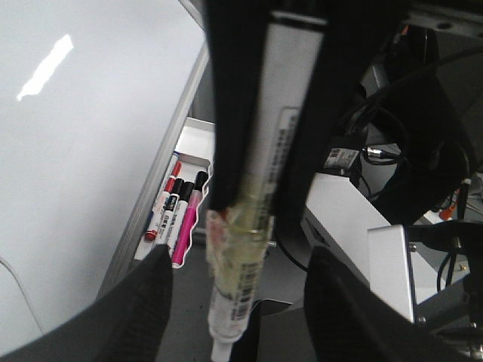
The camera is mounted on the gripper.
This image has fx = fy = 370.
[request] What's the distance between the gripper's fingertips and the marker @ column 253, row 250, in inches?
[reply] 0.4 in.
